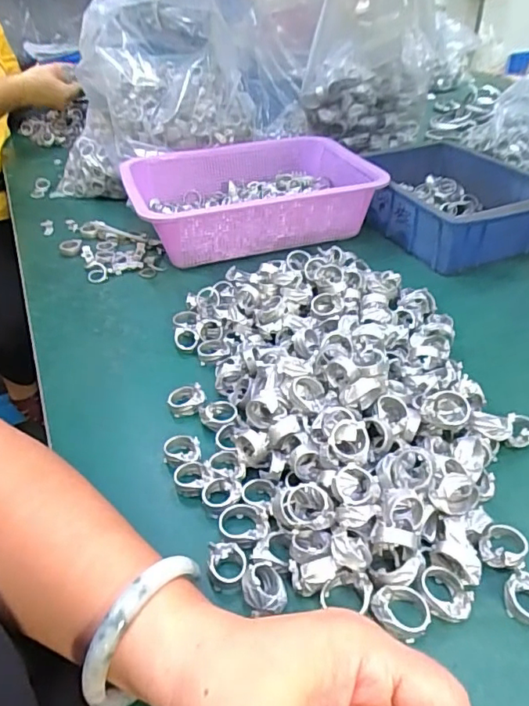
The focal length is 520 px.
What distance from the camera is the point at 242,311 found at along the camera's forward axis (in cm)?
48.8

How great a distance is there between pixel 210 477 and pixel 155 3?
0.588m

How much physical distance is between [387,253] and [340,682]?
545 millimetres

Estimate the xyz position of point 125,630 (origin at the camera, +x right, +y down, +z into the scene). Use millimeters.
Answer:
(-56, 111, 210)

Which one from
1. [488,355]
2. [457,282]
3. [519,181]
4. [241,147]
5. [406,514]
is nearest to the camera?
[406,514]

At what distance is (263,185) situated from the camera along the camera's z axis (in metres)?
0.721

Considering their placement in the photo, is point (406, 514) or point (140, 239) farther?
point (140, 239)

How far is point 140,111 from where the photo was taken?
730 millimetres

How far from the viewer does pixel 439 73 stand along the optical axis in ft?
4.051

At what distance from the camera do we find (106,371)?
481mm

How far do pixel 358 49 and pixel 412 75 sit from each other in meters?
0.089

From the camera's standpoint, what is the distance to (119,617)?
0.212 m

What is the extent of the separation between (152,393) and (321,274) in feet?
0.634

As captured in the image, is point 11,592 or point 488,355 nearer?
point 11,592

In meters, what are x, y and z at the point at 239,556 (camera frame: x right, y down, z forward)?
(-0.015, 0.123, 0.314)

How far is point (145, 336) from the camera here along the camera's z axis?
50.8 cm

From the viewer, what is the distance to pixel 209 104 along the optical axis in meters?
0.731

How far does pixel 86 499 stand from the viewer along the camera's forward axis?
10.77 inches

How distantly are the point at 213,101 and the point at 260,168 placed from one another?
115mm

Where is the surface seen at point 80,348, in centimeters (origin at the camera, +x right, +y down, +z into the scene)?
(-17.7, -0.4, 50.1)

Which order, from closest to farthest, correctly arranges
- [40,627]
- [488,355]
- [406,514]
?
[40,627] → [406,514] → [488,355]

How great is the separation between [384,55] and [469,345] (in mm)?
493

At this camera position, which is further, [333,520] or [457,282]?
[457,282]
